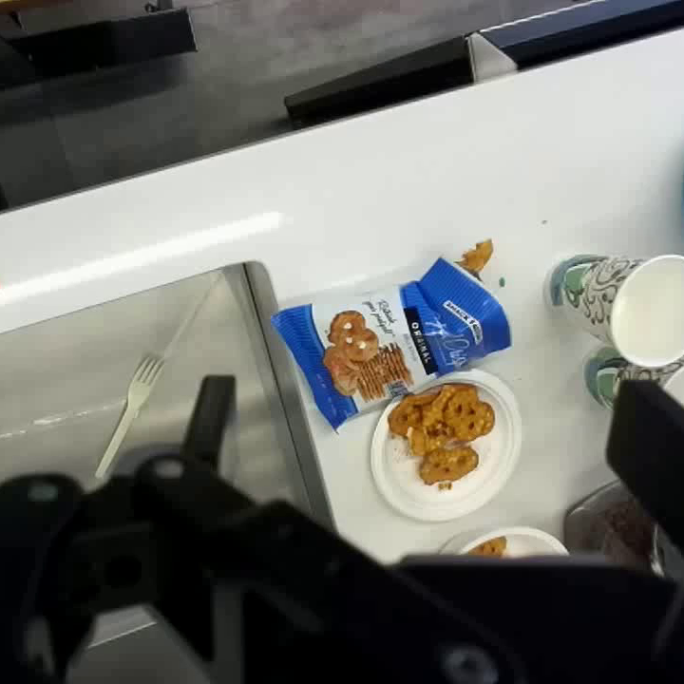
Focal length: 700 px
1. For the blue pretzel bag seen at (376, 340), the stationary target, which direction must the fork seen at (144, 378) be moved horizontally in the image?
right
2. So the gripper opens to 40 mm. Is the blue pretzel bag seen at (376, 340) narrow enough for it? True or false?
false
